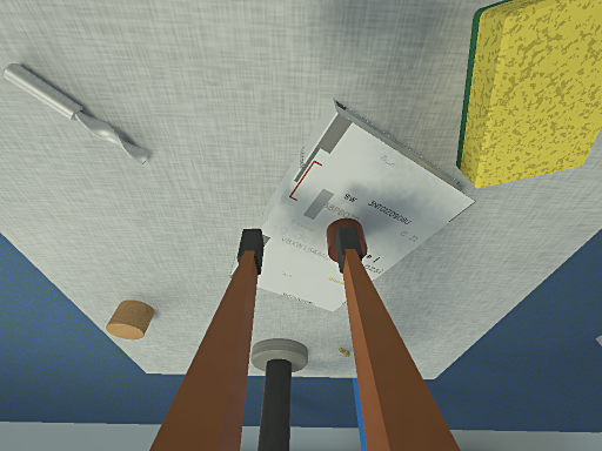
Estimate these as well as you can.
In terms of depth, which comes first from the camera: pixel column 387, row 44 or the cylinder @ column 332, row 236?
Pixel column 387, row 44
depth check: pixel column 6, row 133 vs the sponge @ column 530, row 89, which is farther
Pixel column 6, row 133
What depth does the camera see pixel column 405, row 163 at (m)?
0.162 meters
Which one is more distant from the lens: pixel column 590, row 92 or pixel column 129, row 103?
Pixel column 129, row 103
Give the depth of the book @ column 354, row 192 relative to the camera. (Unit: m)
0.176 meters
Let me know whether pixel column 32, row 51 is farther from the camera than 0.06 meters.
Yes
